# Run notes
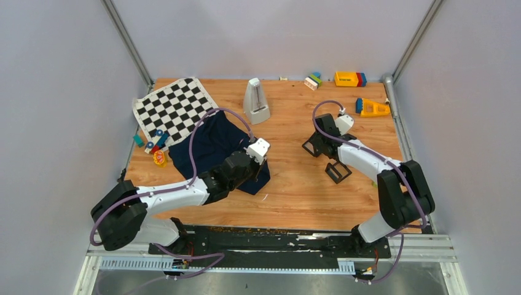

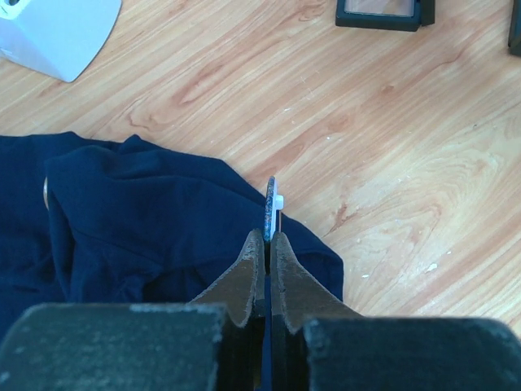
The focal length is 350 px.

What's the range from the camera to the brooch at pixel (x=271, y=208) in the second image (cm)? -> 14.6
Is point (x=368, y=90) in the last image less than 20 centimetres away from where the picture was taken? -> Nope.
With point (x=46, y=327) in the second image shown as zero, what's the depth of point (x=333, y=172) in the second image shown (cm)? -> 22.9
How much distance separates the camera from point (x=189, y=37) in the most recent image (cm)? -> 30.9
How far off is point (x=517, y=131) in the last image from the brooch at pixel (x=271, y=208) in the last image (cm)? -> 22.6
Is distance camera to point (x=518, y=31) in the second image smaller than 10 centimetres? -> Nope.
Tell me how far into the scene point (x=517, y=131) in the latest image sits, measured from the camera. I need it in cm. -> 25.7
